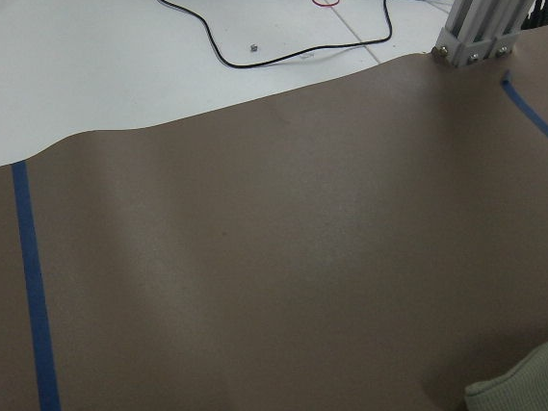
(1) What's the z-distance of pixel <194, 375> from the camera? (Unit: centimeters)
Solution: I'd say 24.4 centimeters.
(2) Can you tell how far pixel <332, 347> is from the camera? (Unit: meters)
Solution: It's roughly 0.255 meters from the lens.
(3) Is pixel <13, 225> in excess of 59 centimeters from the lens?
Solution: No.
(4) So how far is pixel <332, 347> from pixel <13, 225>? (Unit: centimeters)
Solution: ~22.2 centimeters
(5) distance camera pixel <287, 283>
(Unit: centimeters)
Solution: Its depth is about 27.9 centimeters.
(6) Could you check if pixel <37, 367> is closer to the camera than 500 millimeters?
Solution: Yes.
